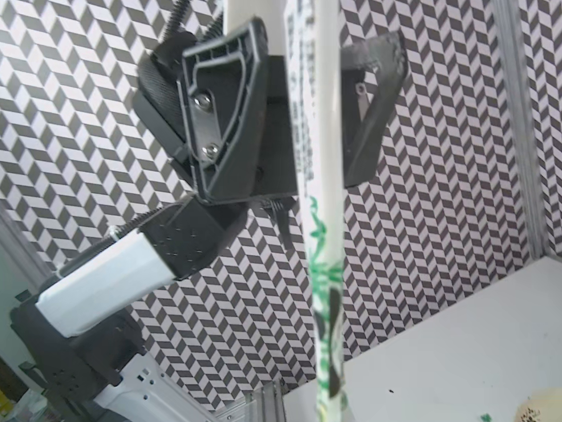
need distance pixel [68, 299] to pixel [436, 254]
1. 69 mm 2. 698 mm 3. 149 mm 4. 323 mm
2. 698 mm
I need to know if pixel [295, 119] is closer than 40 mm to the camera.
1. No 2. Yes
1. No
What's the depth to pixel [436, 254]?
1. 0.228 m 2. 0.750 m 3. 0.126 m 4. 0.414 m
2. 0.750 m
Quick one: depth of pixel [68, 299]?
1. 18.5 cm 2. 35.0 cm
2. 35.0 cm
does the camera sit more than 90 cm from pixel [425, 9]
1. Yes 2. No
2. No
